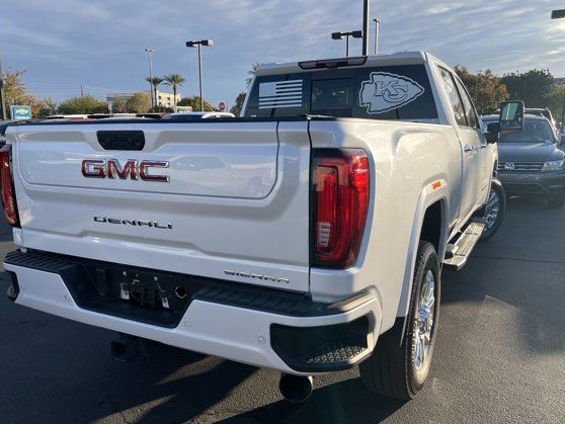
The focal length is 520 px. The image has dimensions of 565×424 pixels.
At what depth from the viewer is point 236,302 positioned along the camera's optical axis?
2.29m

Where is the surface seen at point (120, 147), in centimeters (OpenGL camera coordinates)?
(-82, 33, -259)

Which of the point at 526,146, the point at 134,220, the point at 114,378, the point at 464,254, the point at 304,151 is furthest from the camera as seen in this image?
the point at 526,146

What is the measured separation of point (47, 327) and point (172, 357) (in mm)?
1238

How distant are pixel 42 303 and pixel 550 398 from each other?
3061mm

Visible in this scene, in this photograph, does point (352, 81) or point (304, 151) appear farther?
point (352, 81)

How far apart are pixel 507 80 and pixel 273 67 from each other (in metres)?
49.2

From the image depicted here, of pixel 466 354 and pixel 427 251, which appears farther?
pixel 466 354

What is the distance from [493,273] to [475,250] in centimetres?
108

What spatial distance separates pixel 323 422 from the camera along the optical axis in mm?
2898

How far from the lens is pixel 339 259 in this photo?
2.20m

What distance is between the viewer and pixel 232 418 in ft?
9.67

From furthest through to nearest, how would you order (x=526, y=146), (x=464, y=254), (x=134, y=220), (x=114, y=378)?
(x=526, y=146), (x=464, y=254), (x=114, y=378), (x=134, y=220)

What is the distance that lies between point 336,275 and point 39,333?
296 cm

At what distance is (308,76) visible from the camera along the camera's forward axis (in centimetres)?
488

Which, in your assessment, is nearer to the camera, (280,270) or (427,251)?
(280,270)

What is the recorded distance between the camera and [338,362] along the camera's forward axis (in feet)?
7.25

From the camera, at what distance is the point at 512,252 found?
21.3 ft

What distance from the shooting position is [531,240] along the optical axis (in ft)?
23.4

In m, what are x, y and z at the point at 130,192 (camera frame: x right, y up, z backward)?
(-0.77, 0.10, -2.58)

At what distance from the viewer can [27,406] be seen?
10.1 ft

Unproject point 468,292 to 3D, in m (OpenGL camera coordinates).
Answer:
(1.79, -0.78, -5.01)

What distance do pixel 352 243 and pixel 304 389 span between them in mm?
766
